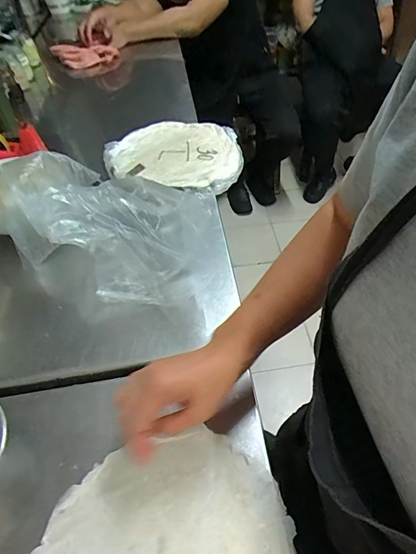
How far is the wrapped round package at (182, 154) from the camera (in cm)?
79.3
